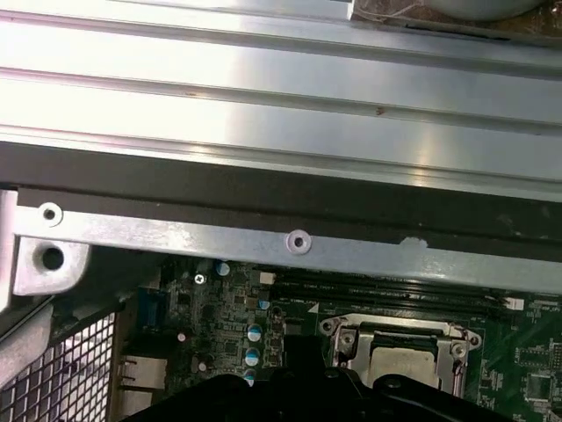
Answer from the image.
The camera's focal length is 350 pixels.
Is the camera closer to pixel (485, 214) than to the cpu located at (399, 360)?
yep

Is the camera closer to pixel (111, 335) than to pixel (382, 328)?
yep

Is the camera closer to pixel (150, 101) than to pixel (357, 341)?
nope

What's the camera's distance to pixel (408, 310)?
21.7 cm

